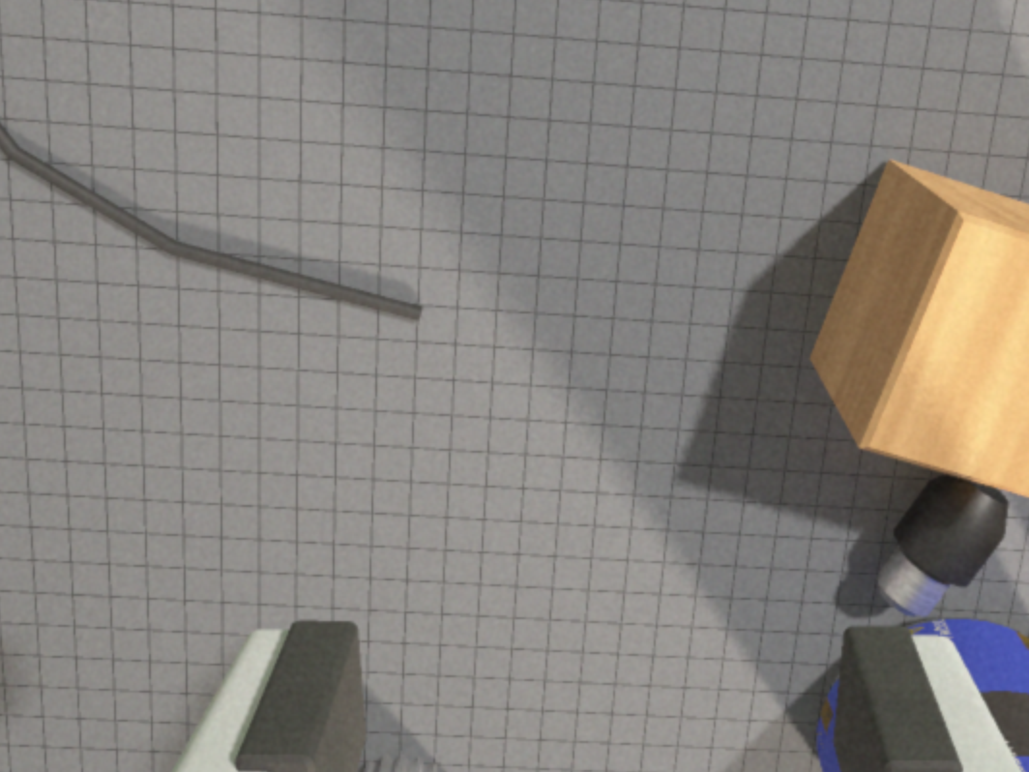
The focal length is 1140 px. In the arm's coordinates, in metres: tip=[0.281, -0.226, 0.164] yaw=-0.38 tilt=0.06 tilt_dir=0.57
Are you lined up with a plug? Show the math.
Plug: at (942, 542)
Going straight down, the gripper lands at: (582, 271)
Error right in the image ≈ 0.083 m
Error up in the image ≈ -0.059 m
Image right, in the arm's axes = (cos(yaw), sin(yaw)) = (cos(-0.38), sin(-0.38)) = (0.929, -0.371)
Image up, in the arm's axes = (-sin(yaw), cos(yaw)) = (0.371, 0.929)
Move = error right × image right + error up × image up = 0.083 × (0.929, -0.371) + (-0.059) × (0.371, 0.929) = (0.055, -0.086) m
New position = tip + move = (0.281, -0.226) + (0.055, -0.086) = (0.336, -0.312) m
Length of the move = √(0.055² + (-0.086)²) = 0.102 m
Lined up (within 0.02 m)? 0.102 ≥ 0.02, so no
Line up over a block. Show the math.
Block: at (995, 337)
Going straight down, the gripper lands at: (582, 271)
Error right in the image ≈ 0.077 m
Error up in the image ≈ 0.003 m
Image right, in the arm's axes = (cos(yaw), sin(yaw)) = (cos(-0.38), sin(-0.38)) = (0.929, -0.371)
Image up, in the arm's axes = (-sin(yaw), cos(yaw)) = (0.371, 0.929)
Move = error right × image right + error up × image up = 0.077 × (0.929, -0.371) + 0.003 × (0.371, 0.929) = (0.073, -0.026) m
New position = tip + move = (0.281, -0.226) + (0.073, -0.026) = (0.354, -0.252) m
Length of the move = √(0.073² + (-0.026)²) = 0.077 m
Lined up before moving (within 0.02 m)? 0.077 ≥ 0.02, so no
